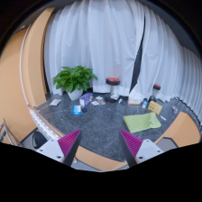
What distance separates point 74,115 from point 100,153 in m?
0.417

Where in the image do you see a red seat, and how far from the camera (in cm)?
(113,83), 81.5 cm

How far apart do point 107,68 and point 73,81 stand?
403 mm

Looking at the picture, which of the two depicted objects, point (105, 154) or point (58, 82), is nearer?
point (105, 154)

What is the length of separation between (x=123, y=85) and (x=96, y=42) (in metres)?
0.571

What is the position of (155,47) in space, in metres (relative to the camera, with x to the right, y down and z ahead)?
(0.619, -0.606, 0.556)

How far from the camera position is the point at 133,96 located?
92.7 centimetres

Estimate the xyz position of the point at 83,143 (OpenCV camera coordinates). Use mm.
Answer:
(-116, 283, 454)

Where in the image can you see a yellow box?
[155,107]

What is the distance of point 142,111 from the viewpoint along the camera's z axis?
2.616 feet

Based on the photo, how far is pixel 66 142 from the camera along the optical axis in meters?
0.099

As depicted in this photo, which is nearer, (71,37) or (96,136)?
(96,136)

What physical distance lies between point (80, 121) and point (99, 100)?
1.290 feet

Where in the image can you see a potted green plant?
(74, 80)

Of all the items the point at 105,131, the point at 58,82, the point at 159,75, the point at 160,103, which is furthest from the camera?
the point at 160,103

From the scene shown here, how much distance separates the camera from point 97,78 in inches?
35.90

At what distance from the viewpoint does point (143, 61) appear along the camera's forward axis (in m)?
0.709

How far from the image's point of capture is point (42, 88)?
75.6 centimetres

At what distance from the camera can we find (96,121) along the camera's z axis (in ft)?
2.146

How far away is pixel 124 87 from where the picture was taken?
910 mm

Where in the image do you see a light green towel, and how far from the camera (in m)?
[142,121], 0.633 m
